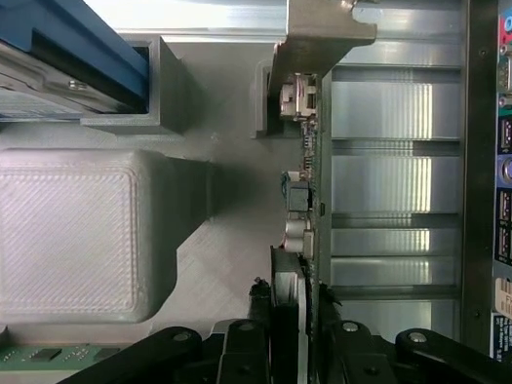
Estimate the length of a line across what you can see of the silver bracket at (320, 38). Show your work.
Actual size ≈ 1.9 cm
Opposite edges: (287, 36), (371, 43)
Apparent size = √((371 - 287)² + (43 - 36)²) = 84 px
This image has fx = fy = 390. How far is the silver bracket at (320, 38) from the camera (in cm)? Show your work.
Depth = focal length · actual size / apparent size = 390 · 1.9 / 84 = 8.8 cm
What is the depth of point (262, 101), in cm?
16.1
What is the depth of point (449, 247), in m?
0.210
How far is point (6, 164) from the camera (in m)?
0.059
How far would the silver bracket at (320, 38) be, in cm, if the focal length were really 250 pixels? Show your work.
Depth = focal length · actual size / apparent size = 250 · 1.9 / 84 = 5.7 cm
